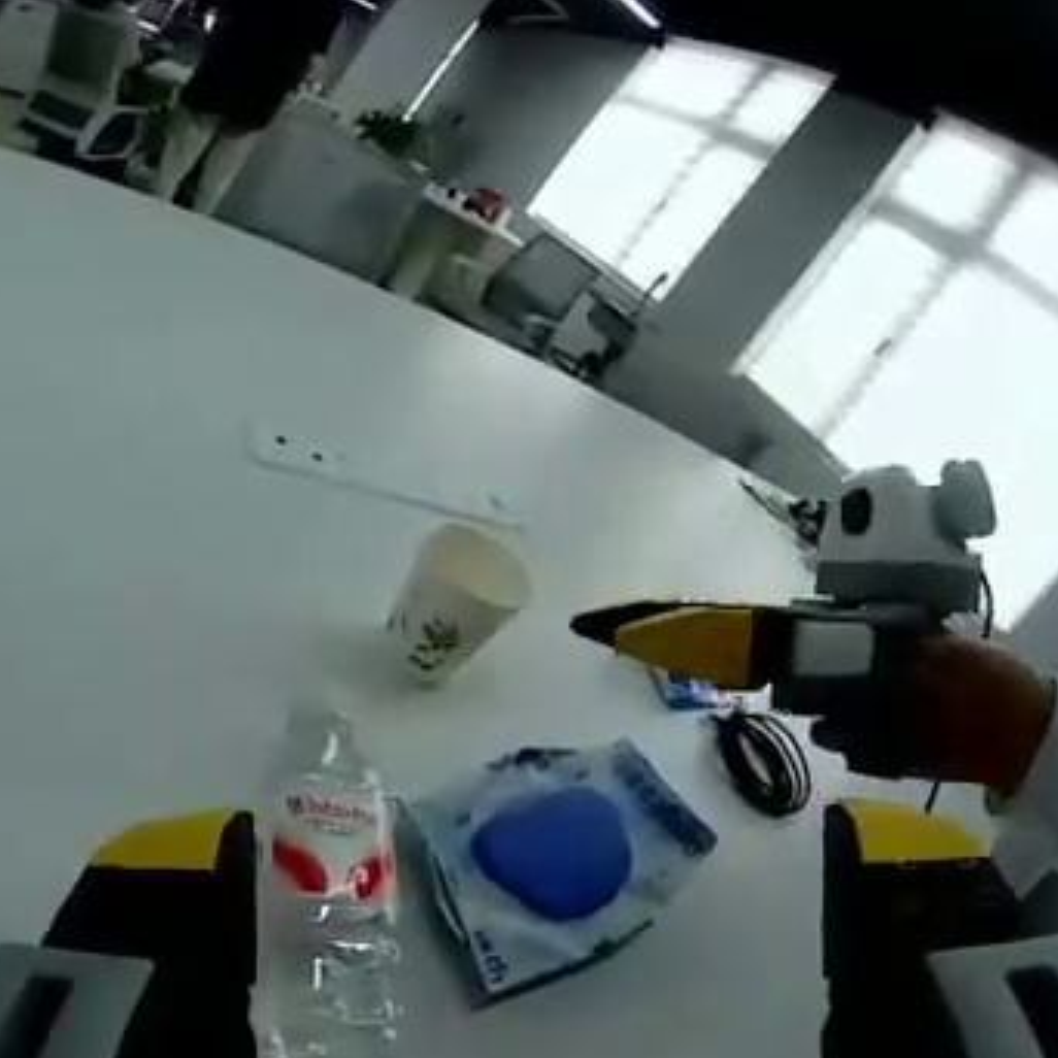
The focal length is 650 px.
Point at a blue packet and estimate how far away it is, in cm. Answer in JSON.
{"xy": [558, 852], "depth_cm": 32.2}
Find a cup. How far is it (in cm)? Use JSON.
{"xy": [474, 604], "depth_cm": 35.1}
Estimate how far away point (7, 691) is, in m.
0.21
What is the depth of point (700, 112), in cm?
344.5
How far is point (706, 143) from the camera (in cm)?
337.5
